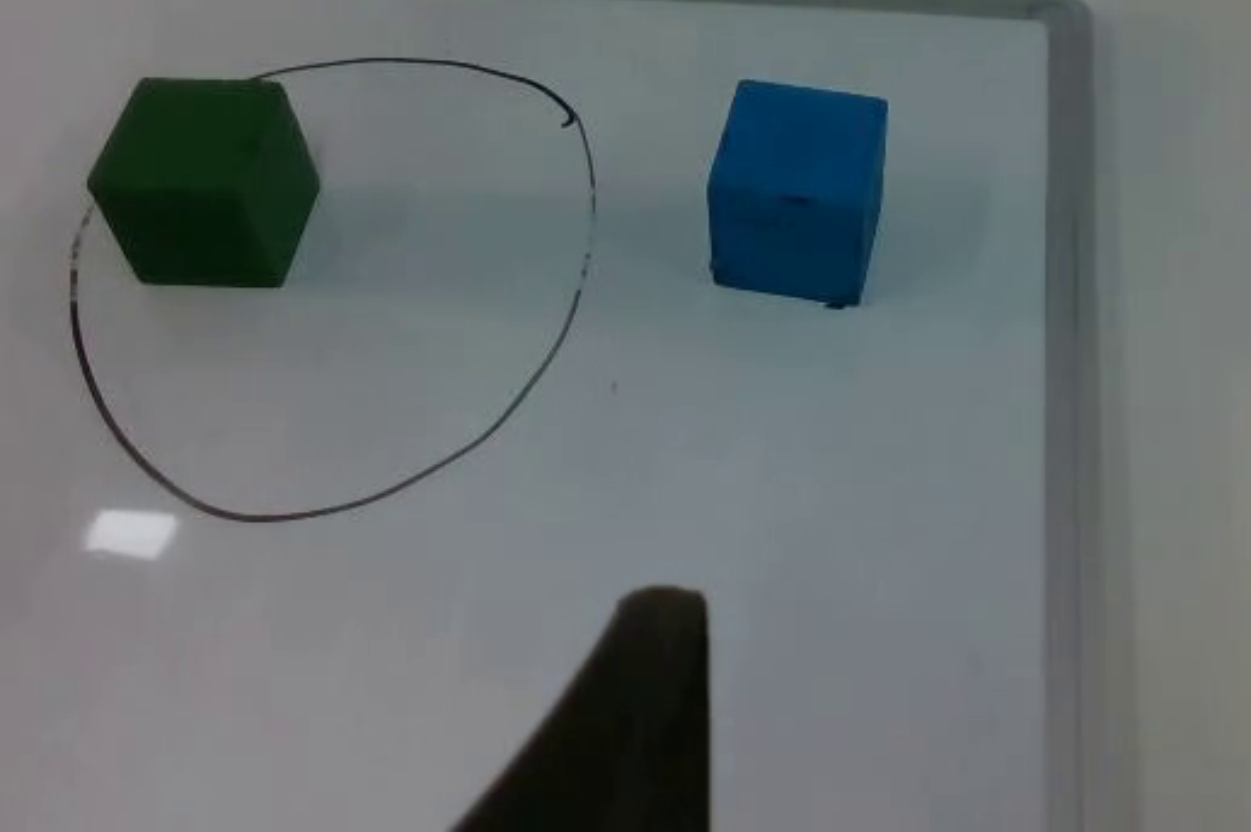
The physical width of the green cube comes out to 76 mm.
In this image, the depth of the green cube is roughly 455 mm.
